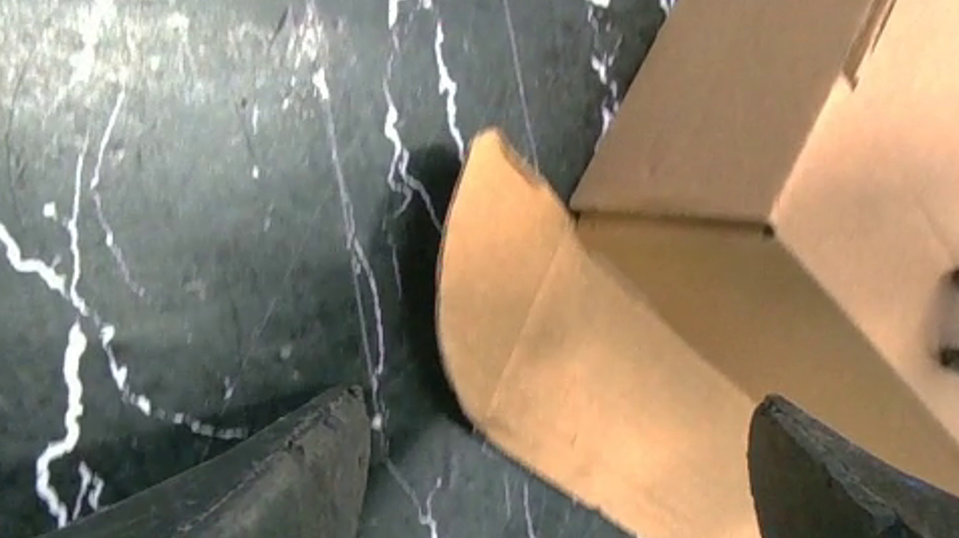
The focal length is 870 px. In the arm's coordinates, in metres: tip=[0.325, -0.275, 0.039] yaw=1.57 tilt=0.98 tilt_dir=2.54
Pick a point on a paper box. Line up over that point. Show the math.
Paper box: pixel (851, 148)
Where the gripper would land: (489, 377)
Gap right in the picture ≈ 0.043 m
Gap up in the picture ≈ 0.042 m
Picture right, in the arm's axes = (cos(yaw), sin(yaw)) = (cos(1.57), sin(1.57)) = (0.001, 1.000)
Picture up, in the arm's axes = (-sin(yaw), cos(yaw)) = (-1.000, 0.001)
Move = gap right · picture right + gap up · picture up = 0.043 · (0.001, 1.000) + 0.042 · (-1.000, 0.001) = (-0.042, 0.043) m
Target = tip + move = (0.325, -0.275) + (-0.042, 0.043) = (0.283, -0.232) m
Distance to move = √((-0.042)² + 0.043²) = 0.060 m
Lined up to begin with (within 0.02 m)? 0.060 ≥ 0.02, so no
